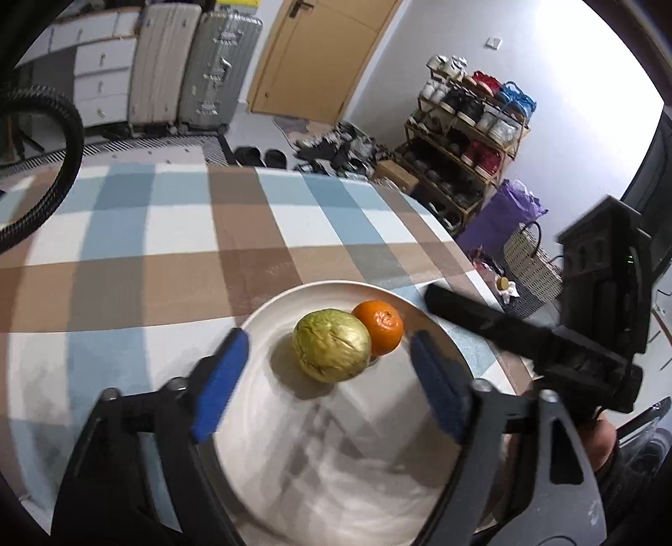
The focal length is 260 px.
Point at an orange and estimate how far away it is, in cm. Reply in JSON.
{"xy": [378, 332], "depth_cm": 18.7}
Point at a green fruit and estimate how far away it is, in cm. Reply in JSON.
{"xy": [332, 351], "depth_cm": 14.6}
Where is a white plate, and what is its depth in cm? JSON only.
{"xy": [269, 311], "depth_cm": 17.3}
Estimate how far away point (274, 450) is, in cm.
13.0
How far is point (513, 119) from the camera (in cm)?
108.6
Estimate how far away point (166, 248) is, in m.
0.20
